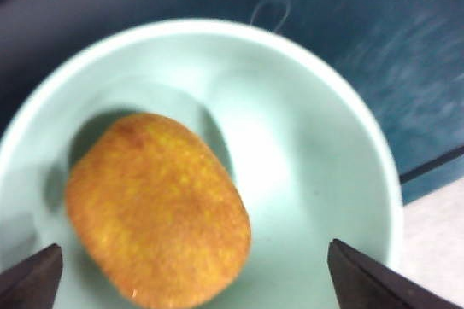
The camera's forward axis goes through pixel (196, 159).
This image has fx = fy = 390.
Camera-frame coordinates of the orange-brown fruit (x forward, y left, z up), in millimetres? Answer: (126, 13, -17)
